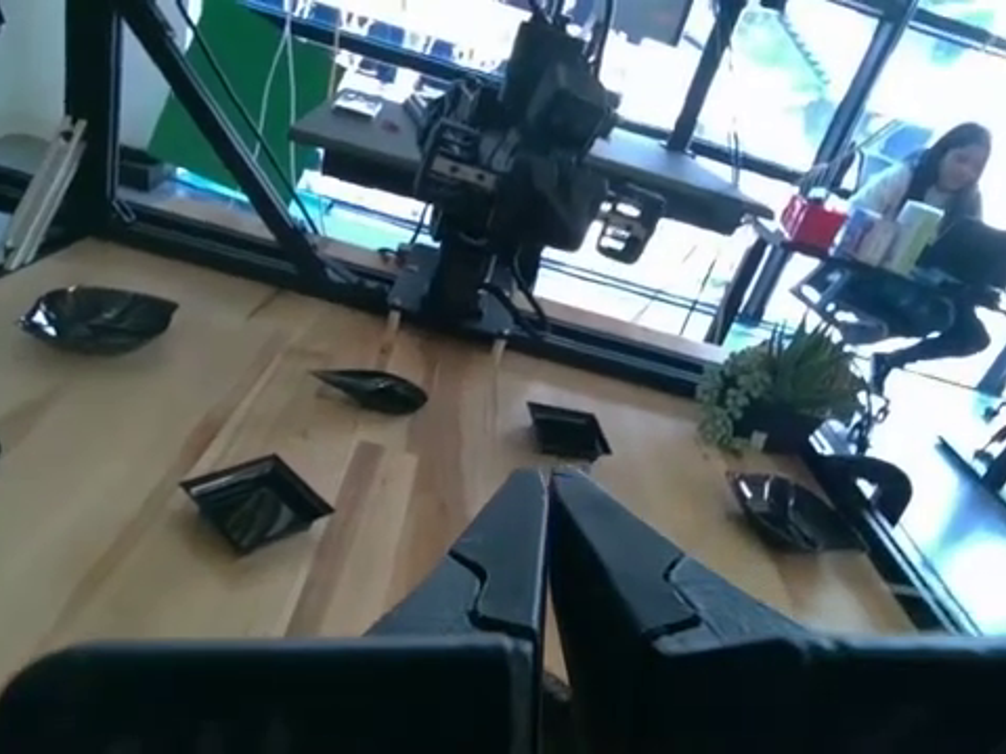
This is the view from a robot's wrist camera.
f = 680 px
> To shove the rounded black dish near (93, 321) toward the middle of the image, which side of it do you press on, right or left?
A) left
B) right
A
> If this photo were rotated a quarter turn anticlockwise, which part would the square black mini plate near (256, 501) end up in, top or bottom?
A) bottom
B) top
A
